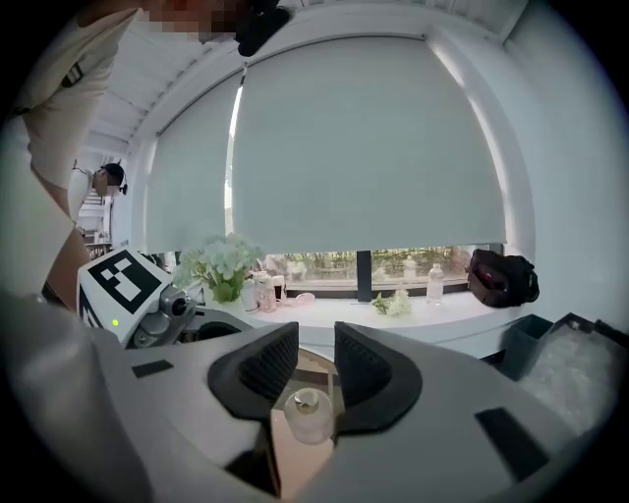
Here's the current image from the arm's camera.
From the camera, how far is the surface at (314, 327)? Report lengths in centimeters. 60.6 cm
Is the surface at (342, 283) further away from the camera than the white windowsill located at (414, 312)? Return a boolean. true
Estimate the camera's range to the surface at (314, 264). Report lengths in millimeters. 1087 mm
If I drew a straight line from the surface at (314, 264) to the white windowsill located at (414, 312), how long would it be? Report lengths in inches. 27.7 in
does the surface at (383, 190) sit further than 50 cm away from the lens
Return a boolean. true
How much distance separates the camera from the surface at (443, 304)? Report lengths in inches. 24.4 in
